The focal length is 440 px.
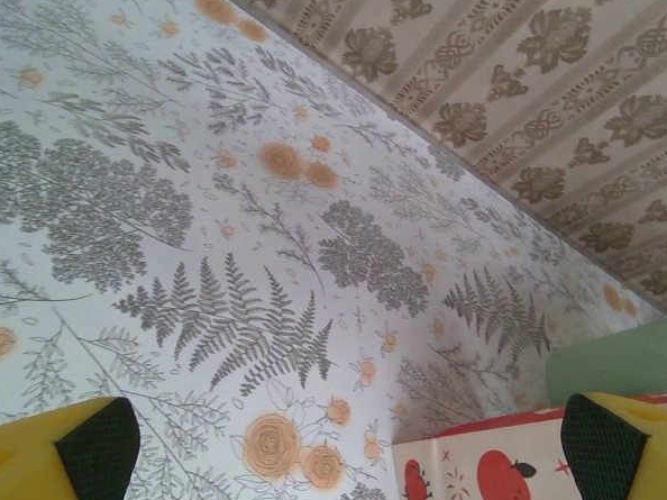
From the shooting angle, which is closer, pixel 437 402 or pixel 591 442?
pixel 591 442

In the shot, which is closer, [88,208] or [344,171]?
[88,208]

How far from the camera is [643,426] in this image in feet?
0.238

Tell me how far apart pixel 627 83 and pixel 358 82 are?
292 mm

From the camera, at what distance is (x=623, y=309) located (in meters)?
0.603

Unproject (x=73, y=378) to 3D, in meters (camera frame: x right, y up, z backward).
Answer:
(-0.151, -0.074, -0.253)

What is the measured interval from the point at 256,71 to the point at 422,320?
0.957 feet

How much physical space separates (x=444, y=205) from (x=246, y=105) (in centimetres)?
23.8

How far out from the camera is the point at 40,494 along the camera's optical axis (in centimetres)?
6.7

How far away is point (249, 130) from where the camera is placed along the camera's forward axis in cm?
39.8

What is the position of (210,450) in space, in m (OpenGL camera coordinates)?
(-0.077, -0.125, -0.272)

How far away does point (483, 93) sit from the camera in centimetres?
50.8

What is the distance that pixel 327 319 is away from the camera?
35.5cm

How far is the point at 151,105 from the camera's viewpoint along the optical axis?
358 mm

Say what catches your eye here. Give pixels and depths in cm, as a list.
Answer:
- bag [484,479]: 25.1 cm

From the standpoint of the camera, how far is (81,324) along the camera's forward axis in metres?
0.267

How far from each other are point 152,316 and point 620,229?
0.615m

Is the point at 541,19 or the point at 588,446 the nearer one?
the point at 588,446
